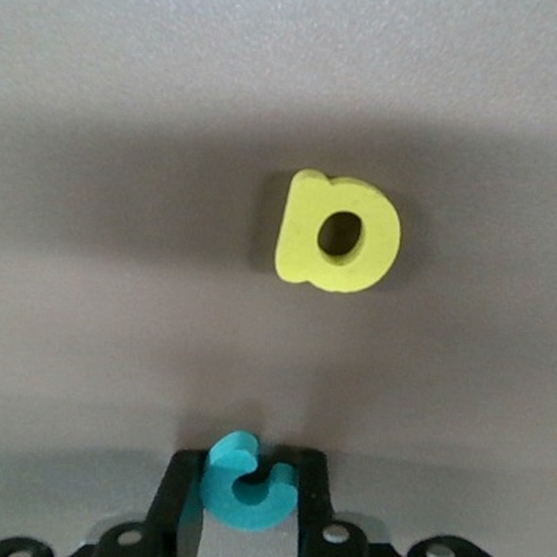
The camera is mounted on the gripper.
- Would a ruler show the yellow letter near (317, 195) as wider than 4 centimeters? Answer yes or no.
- No
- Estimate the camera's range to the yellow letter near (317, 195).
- 13 centimeters
